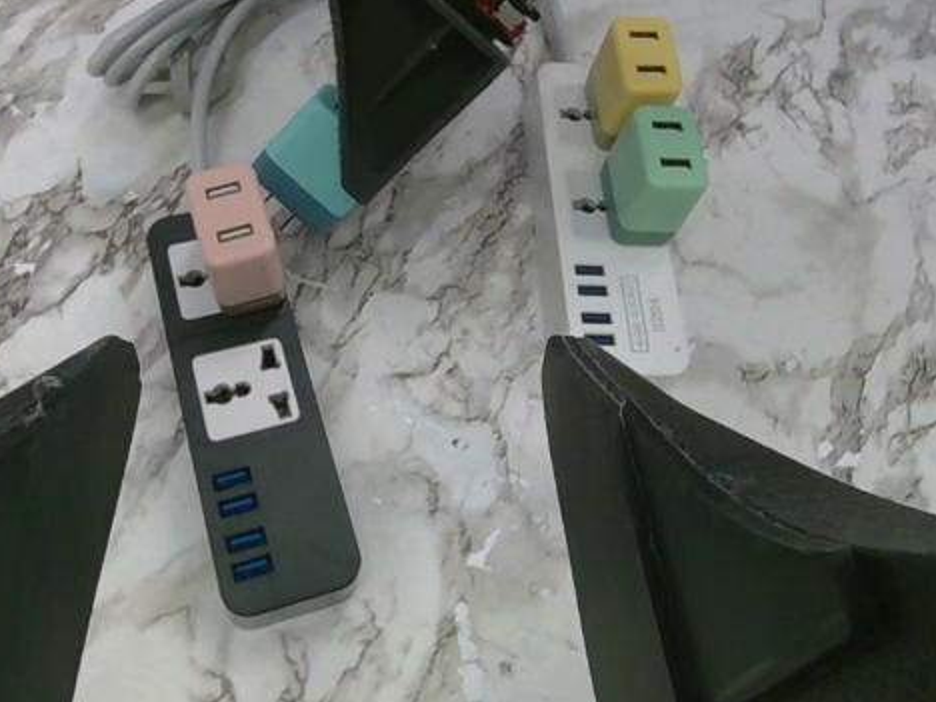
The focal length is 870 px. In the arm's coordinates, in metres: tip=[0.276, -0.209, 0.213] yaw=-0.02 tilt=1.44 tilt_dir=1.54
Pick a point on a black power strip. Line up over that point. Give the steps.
Black power strip: pixel (255, 451)
Going straight down, the gripper lands at: (331, 572)
Offset right in the image ≈ -0.028 m
Offset up in the image ≈ 0.041 m
Image right, in the arm's axes = (cos(yaw), sin(yaw)) = (cos(-0.02), sin(-0.02)) = (1.000, -0.020)
Image up, in the arm's axes = (-sin(yaw), cos(yaw)) = (0.020, 1.000)
Move = offset right * image right + offset up * image up = -0.028 * (1.000, -0.020) + 0.041 * (0.020, 1.000) = (-0.027, 0.042) m
New position = tip + move = (0.276, -0.209) + (-0.027, 0.042) = (0.249, -0.167) m
Distance to move = sqrt((-0.027)^2 + 0.042^2) = 0.050 m
Lined up to begin with (within 0.02 m)? 0.050 >= 0.02, so no
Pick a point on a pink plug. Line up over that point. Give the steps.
Pink plug: pixel (233, 237)
Going straight down, the gripper lands at: (331, 572)
Offset right in the image ≈ -0.037 m
Offset up in the image ≈ 0.100 m
Image right, in the arm's axes = (cos(yaw), sin(yaw)) = (cos(-0.02), sin(-0.02)) = (1.000, -0.020)
Image up, in the arm's axes = (-sin(yaw), cos(yaw)) = (0.020, 1.000)
Move = offset right * image right + offset up * image up = -0.037 * (1.000, -0.020) + 0.100 * (0.020, 1.000) = (-0.035, 0.101) m
New position = tip + move = (0.276, -0.209) + (-0.035, 0.101) = (0.241, -0.108) m
Distance to move = sqrt((-0.035)^2 + 0.101^2) = 0.107 m
Lined up to begin with (within 0.02 m)? 0.107 >= 0.02, so no
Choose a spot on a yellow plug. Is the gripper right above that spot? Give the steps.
Yellow plug: pixel (637, 75)
Going straight down, the gripper lands at: (331, 572)
Offset right in the image ≈ 0.119 m
Offset up in the image ≈ 0.184 m
Image right, in the arm's axes = (cos(yaw), sin(yaw)) = (cos(-0.02), sin(-0.02)) = (1.000, -0.020)
Image up, in the arm's axes = (-sin(yaw), cos(yaw)) = (0.020, 1.000)
Move = offset right * image right + offset up * image up = 0.119 * (1.000, -0.020) + 0.184 * (0.020, 1.000) = (0.123, 0.182) m
New position = tip + move = (0.276, -0.209) + (0.123, 0.182) = (0.399, -0.027) m
Distance to move = sqrt(0.123^2 + 0.182^2) = 0.220 m
Lined up (within 0.02 m)? 0.220 >= 0.02, so no
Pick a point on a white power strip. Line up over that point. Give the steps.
White power strip: pixel (613, 261)
Going straight down, the gripper lands at: (331, 572)
Offset right in the image ≈ 0.115 m
Offset up in the image ≈ 0.125 m
Image right, in the arm's axes = (cos(yaw), sin(yaw)) = (cos(-0.02), sin(-0.02)) = (1.000, -0.020)
Image up, in the arm's axes = (-sin(yaw), cos(yaw)) = (0.020, 1.000)
Move = offset right * image right + offset up * image up = 0.115 * (1.000, -0.020) + 0.125 * (0.020, 1.000) = (0.118, 0.123) m
New position = tip + move = (0.276, -0.209) + (0.118, 0.123) = (0.394, -0.086) m
Distance to move = sqrt(0.118^2 + 0.123^2) = 0.170 m
Lined up to begin with (within 0.02 m)? 0.170 >= 0.02, so no
